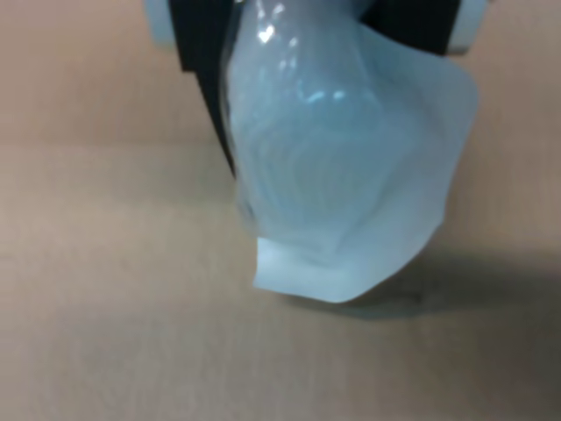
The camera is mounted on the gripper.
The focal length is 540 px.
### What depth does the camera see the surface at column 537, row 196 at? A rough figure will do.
14 cm

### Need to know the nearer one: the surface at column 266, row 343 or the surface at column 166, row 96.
The surface at column 266, row 343

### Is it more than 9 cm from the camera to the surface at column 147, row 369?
Yes

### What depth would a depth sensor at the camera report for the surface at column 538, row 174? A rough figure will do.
14 cm

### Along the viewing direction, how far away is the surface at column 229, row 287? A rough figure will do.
13 cm

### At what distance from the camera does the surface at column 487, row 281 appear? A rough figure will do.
13 cm

